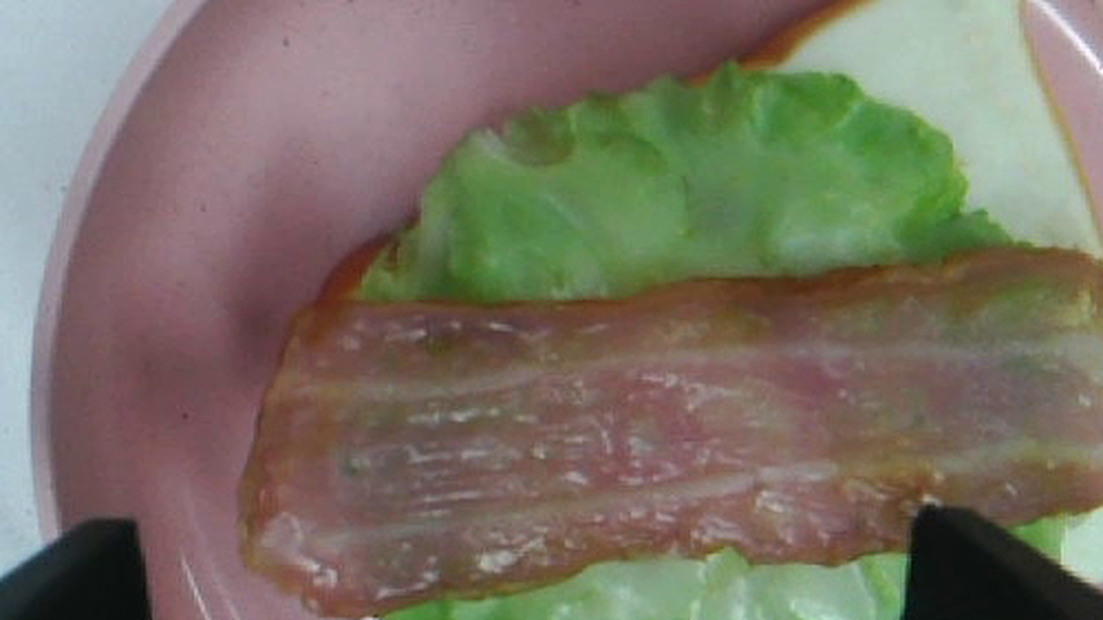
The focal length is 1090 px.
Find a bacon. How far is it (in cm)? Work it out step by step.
Pixel: (448, 451)
Endpoints: (682, 284), (703, 552)
Size in pixels = √((703 − 682)² + (552 − 284)²) = 269 px
True size ≈ 3.8 cm
Distance = focal length × true size ÷ size in pixels = 1090 × 3.8 ÷ 269 = 15.4 cm
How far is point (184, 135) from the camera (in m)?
0.168
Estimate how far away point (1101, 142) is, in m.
0.184
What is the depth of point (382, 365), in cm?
15.2
